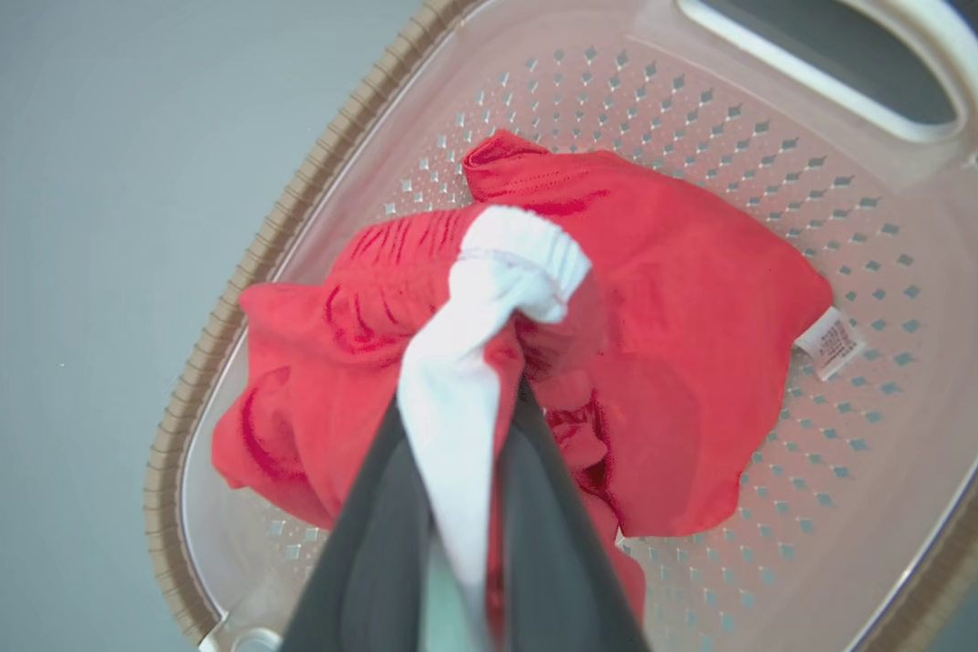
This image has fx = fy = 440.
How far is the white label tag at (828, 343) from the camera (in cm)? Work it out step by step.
Physical size: about 2.5 cm
Endpoints: (810, 359), (849, 326)
Size in the image = sqrt((849 - 810)^2 + (359 - 326)^2) = 51 px
Depth = focal length * physical size / size in the image = 440 * 2.5 / 51 = 21.6 cm
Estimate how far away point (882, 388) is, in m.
0.19
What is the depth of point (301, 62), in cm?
34.0
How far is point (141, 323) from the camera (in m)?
0.37
